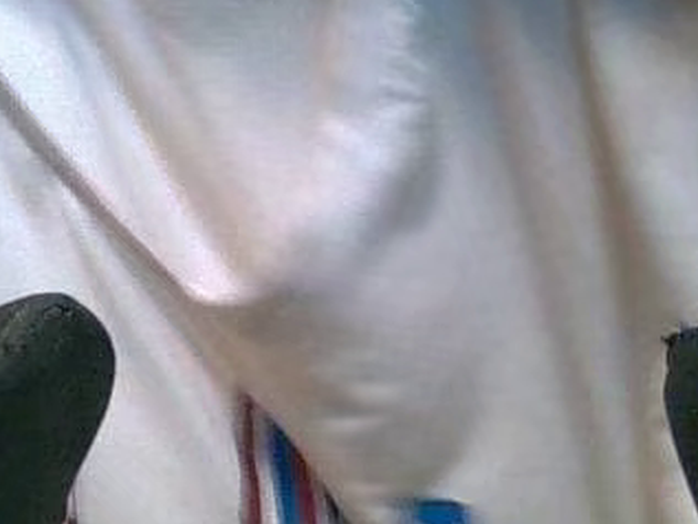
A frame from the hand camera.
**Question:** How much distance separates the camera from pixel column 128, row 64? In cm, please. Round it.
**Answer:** 25 cm

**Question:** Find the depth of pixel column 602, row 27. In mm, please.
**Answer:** 217 mm

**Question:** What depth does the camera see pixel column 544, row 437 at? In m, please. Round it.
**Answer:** 0.25 m

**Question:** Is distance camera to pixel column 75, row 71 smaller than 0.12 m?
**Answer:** no

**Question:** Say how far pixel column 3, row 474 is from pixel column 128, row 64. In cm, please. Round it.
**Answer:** 20 cm

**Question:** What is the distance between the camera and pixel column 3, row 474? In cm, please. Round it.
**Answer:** 7 cm

